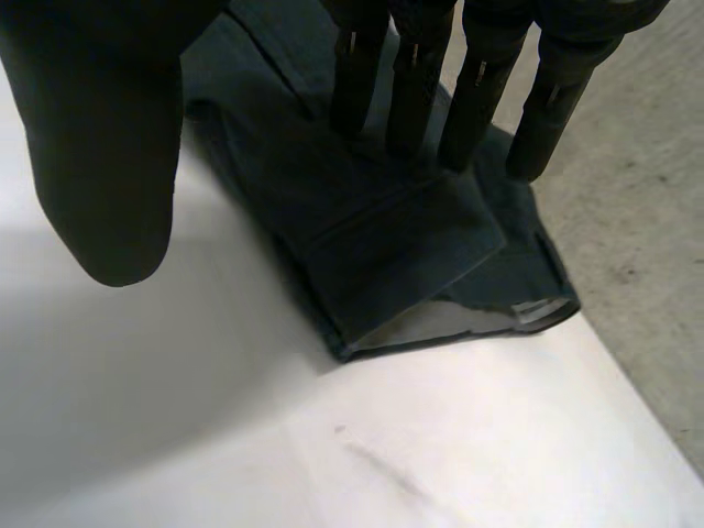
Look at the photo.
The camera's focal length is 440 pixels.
Tell me by how much the point at 642,231 is farther from the camera than the point at 106,464. Measure in mm.
395
please estimate depth for the point at 29,387
Measure in mm.
128
Is the point at 623,53 or is the point at 127,397 the farther one from the camera?
point at 623,53
What's the camera's distance to the point at 167,414? Measure in mm.
148
Work out how far the point at 292,509 is from the camera's viewpoint. Measure in mm.
158
Calculate the distance from the point at 642,231 to the point at 292,509. Measure in mm.
543
How much distance lies between the point at 29,387 and the point at 106,464, point to point? Measure in mm.
32
